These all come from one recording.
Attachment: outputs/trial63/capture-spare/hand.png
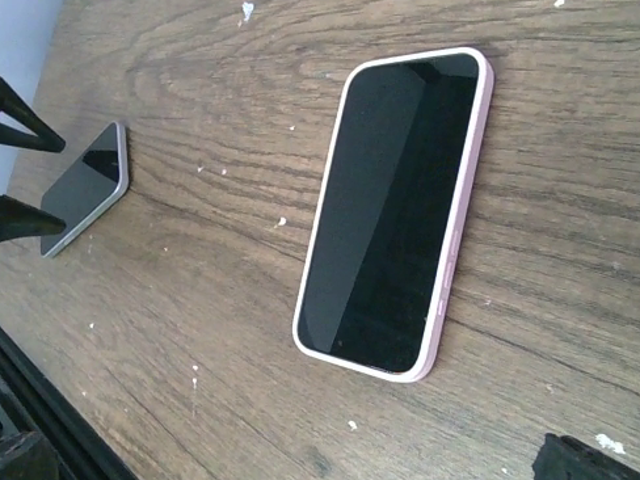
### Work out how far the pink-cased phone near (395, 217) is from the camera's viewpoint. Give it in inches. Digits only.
9.2

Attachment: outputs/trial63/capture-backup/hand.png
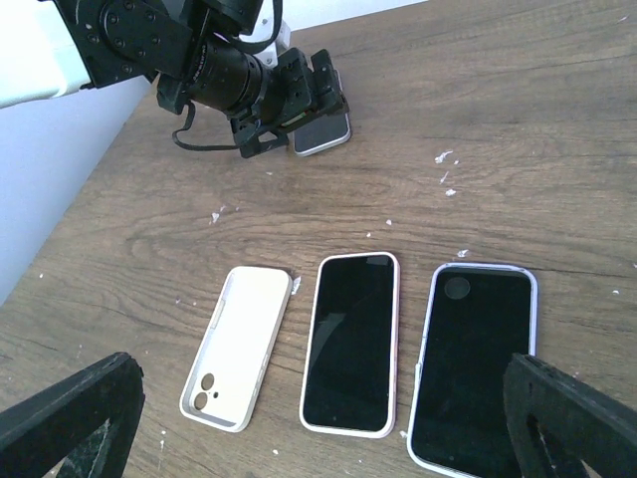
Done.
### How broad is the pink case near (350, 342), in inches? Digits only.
3.0

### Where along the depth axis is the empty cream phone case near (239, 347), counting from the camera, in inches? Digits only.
14.6

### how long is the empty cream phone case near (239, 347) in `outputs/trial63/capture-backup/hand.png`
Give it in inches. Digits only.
6.0

